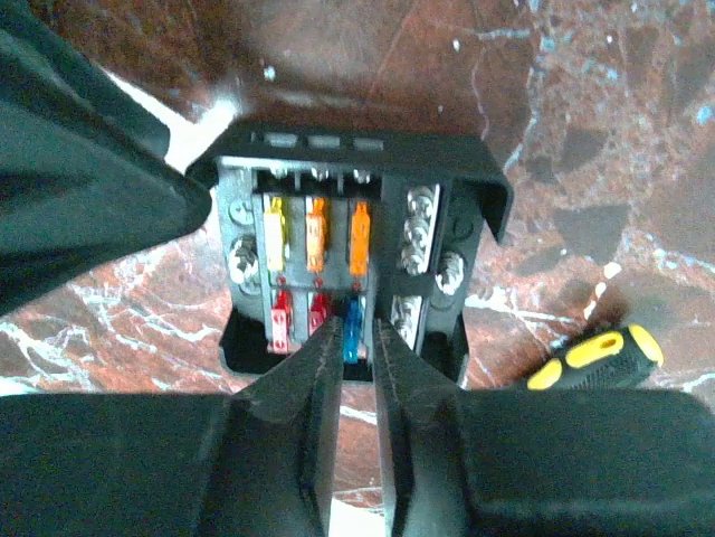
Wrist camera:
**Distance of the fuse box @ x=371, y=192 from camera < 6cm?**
No

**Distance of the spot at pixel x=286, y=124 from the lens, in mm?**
137

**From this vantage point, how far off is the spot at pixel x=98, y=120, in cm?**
7.9

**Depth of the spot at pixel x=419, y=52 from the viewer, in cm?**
12.5

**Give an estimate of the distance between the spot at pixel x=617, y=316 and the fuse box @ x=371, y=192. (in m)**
0.122

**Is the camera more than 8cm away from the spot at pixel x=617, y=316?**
Yes

